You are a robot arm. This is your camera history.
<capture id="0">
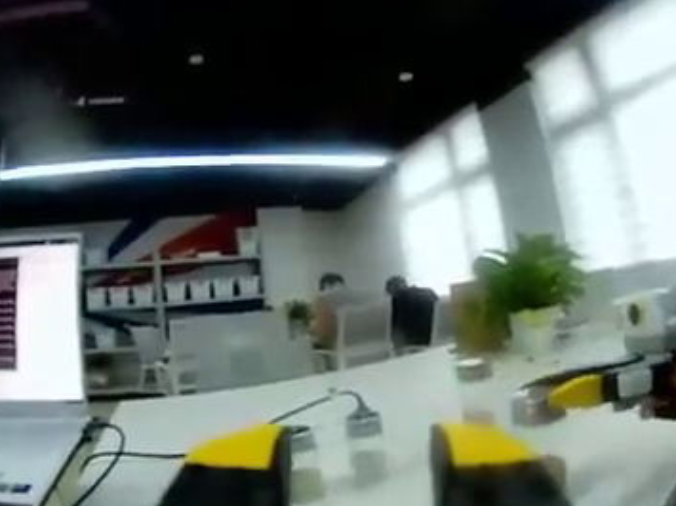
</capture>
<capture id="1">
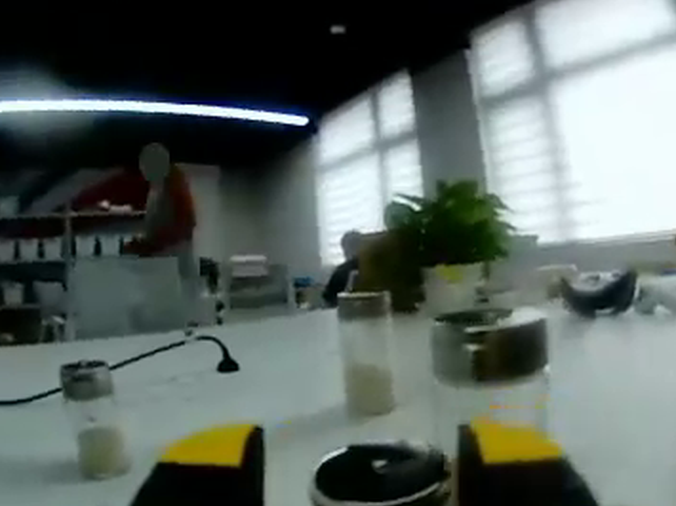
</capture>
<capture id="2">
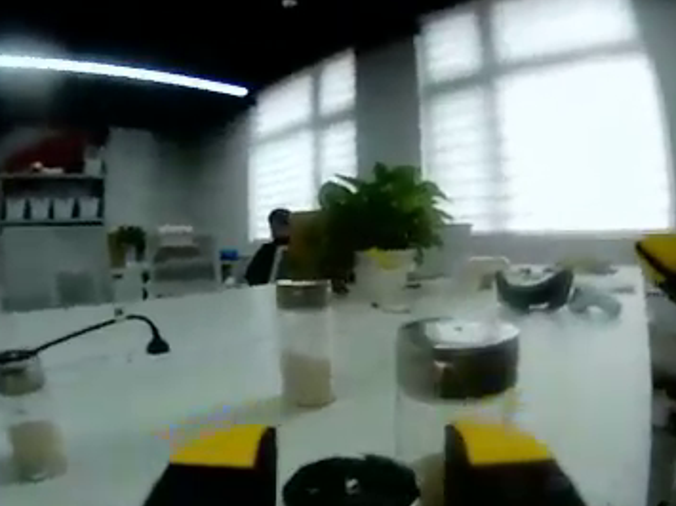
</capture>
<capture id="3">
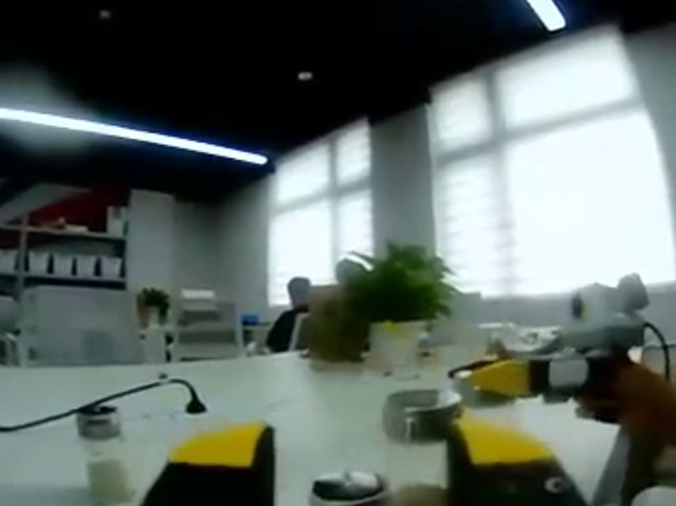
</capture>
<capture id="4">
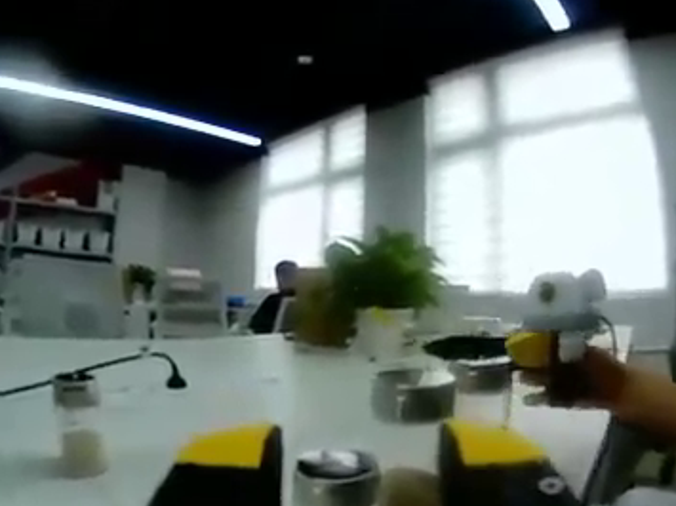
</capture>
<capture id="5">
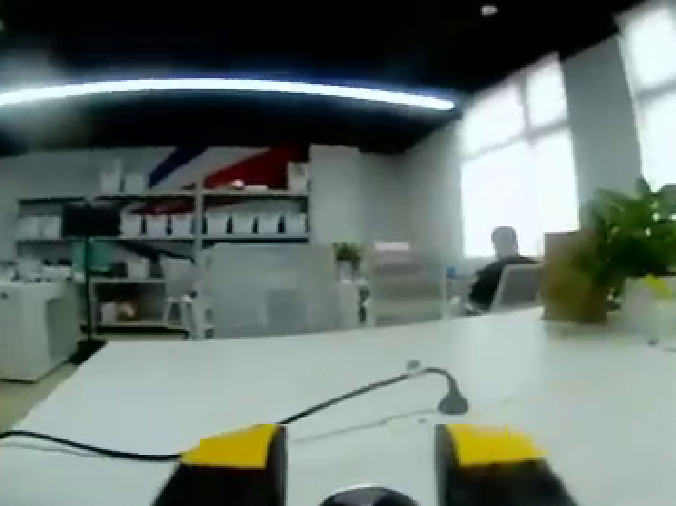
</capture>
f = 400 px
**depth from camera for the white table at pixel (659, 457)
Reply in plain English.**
The white table at pixel (659, 457) sits 0.24 metres from the camera.

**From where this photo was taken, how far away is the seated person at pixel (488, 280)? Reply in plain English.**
Along the camera's viewing axis, the seated person at pixel (488, 280) is 2.49 metres out.

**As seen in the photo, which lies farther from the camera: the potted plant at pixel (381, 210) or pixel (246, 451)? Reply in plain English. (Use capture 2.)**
Looking at the potted plant at pixel (381, 210) and pixel (246, 451), the one further back is the potted plant at pixel (381, 210).

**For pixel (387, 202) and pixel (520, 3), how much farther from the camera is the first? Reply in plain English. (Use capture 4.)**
The depth gap between pixel (520, 3) and the farther pixel (387, 202) is 1.08 metres.

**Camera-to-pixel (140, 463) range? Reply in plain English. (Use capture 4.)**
In camera coordinates, pixel (140, 463) has a depth of 0.32 metres.

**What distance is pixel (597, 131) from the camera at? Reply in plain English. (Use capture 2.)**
The estimated depth of pixel (597, 131) from the camera is 1.94 metres.

